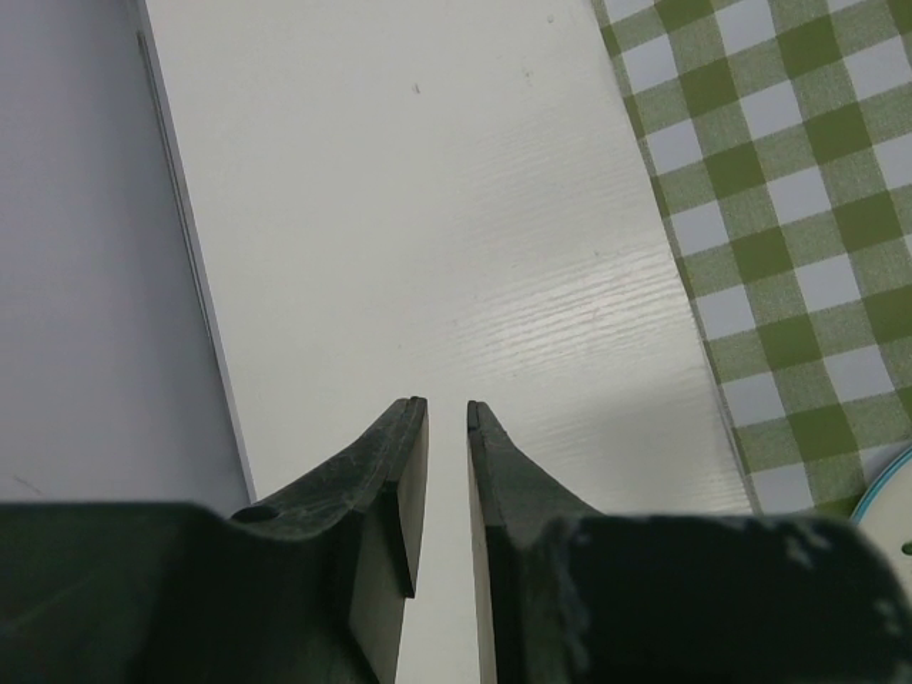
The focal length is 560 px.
I want to know how far the green-and-white checked cloth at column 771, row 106 is from the camera.
A. 0.417 m B. 0.290 m C. 0.140 m D. 0.201 m
=> B
